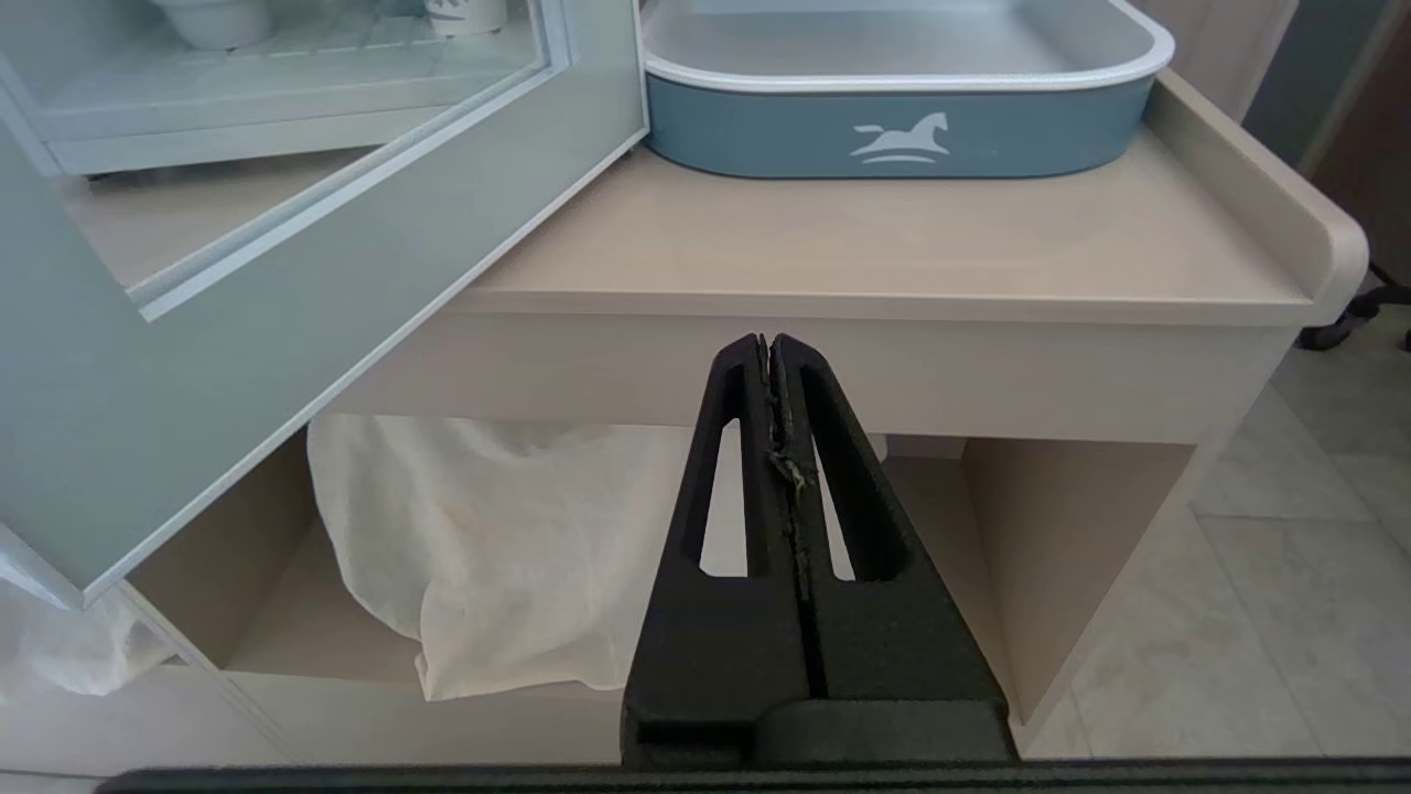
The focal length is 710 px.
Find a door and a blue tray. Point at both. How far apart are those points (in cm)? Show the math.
Door: pixel (221, 363), depth ≈ 23.3 cm
Blue tray: pixel (898, 98), depth ≈ 40.0 cm
Gap in the image plane ≈ 31.3 cm
Depth gap = 40.0 - 23.3 = 16.7 cm
Distance = √(gap in the image plane² + depth gap²) = √(31.3² + 16.7²) = 35.5 cm
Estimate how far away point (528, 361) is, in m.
0.399
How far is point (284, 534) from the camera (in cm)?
84.0
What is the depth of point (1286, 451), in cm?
138.4
